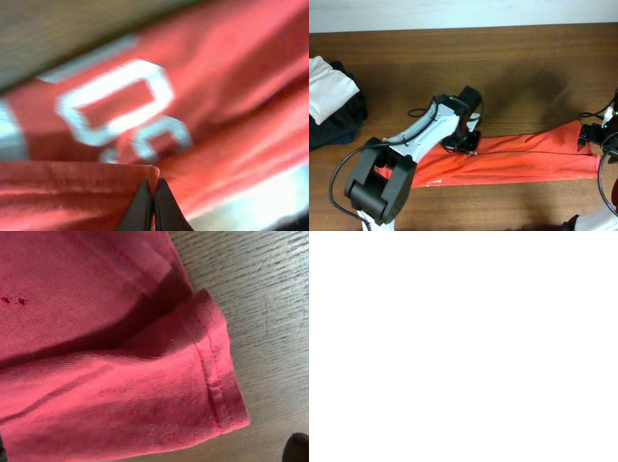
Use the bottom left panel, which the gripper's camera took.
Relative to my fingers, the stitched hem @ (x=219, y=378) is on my right.
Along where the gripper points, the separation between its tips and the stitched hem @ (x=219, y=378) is 0.050 m.
